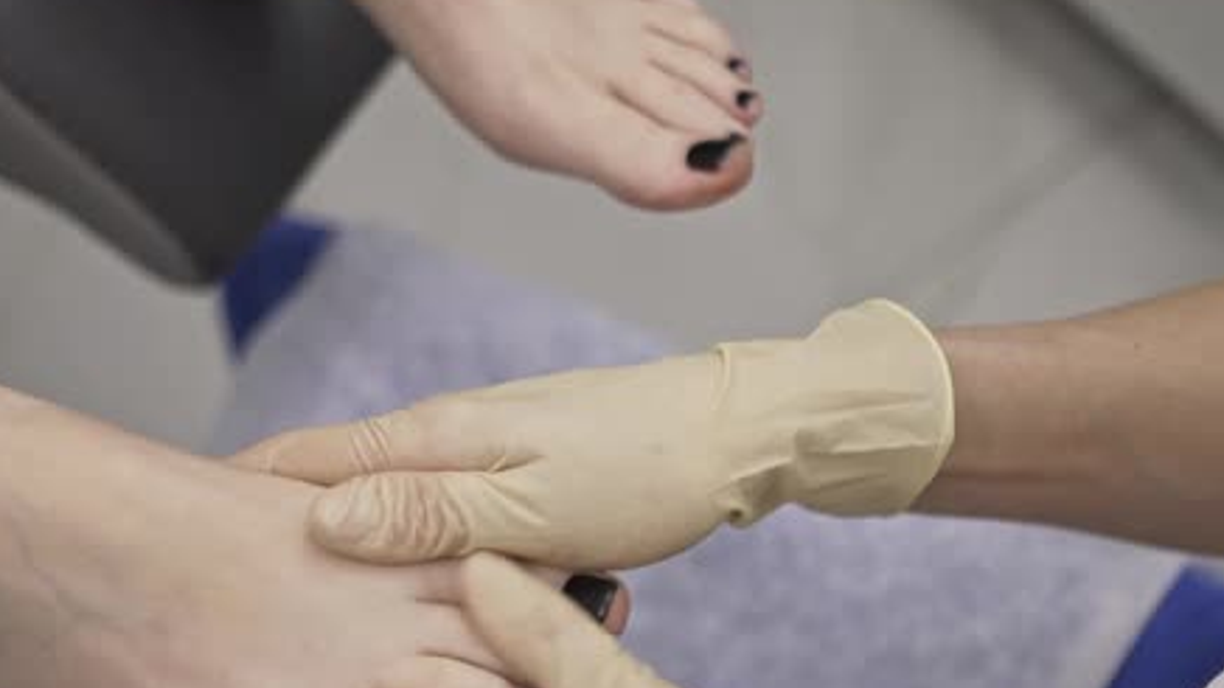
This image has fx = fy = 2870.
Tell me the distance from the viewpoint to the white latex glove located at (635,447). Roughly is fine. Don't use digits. Eighty-four centimetres
